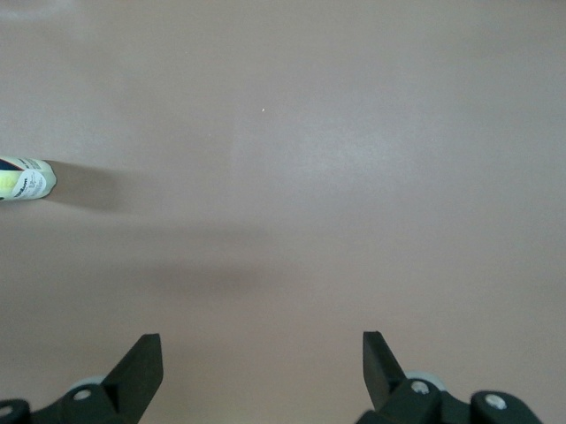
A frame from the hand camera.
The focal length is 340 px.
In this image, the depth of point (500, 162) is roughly 63.1 cm.
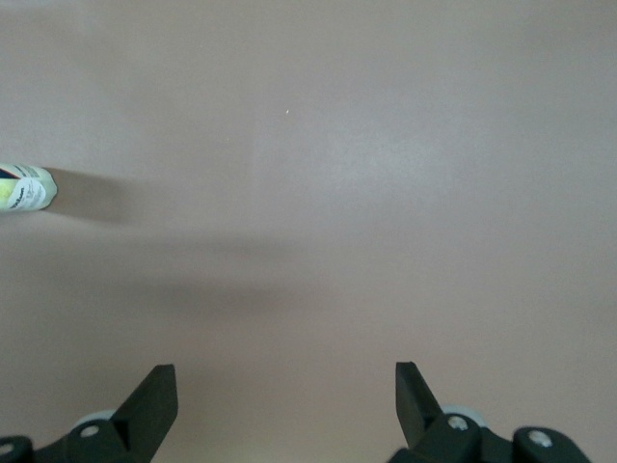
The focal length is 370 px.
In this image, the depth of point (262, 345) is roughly 65.1 cm.
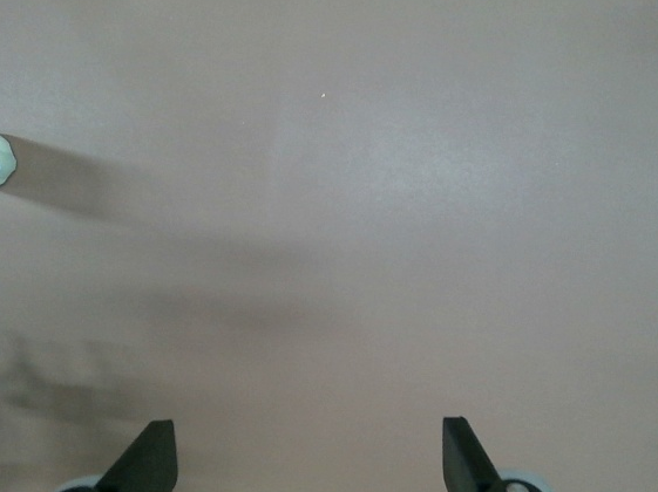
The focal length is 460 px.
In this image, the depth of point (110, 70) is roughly 58.2 cm.
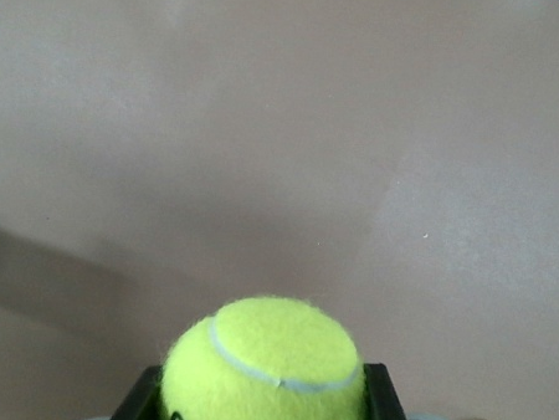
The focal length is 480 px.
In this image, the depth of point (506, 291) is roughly 46.0 cm.
